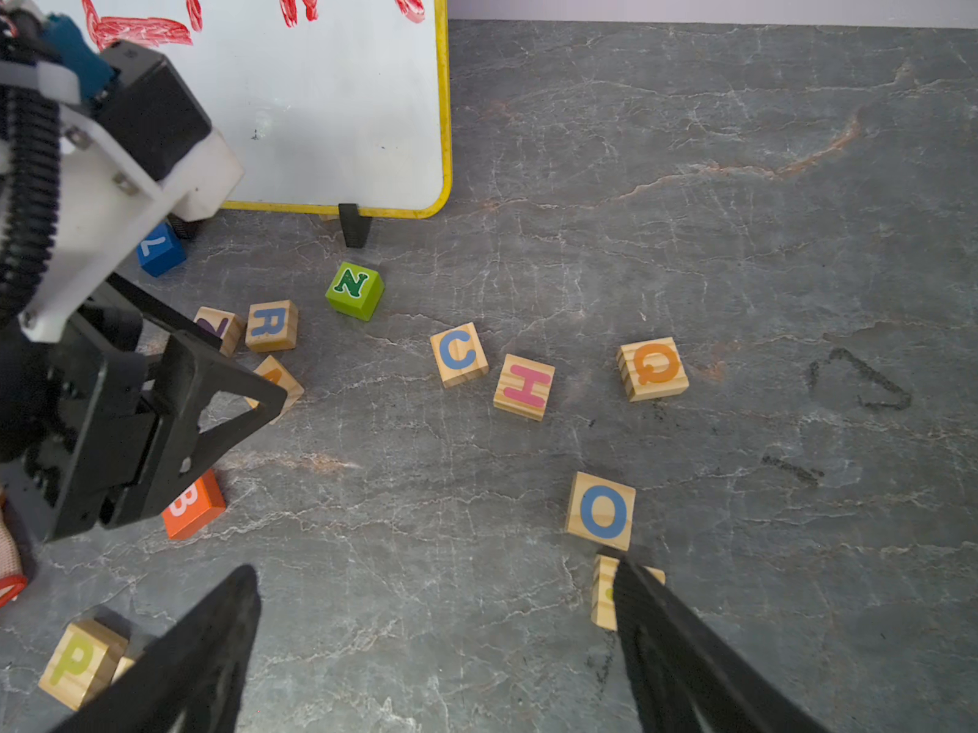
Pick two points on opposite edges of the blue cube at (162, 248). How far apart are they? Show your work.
Physical span: about 3.4 cm
Edge pixels: (139, 262), (178, 239)
Span in the image = sqrt((178 - 139)^2 + (262 - 239)^2) = 45 px
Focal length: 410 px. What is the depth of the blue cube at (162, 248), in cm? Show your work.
Distance = focal length * physical span / span in the image = 410 * 3.4 / 45 = 31.0 cm
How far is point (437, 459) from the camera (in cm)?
24.8
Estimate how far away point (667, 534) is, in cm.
21.8
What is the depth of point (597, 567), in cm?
20.9
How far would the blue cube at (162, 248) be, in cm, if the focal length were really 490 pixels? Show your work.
Distance = focal length * physical span / span in the image = 490 * 3.4 / 45 = 37.0 cm
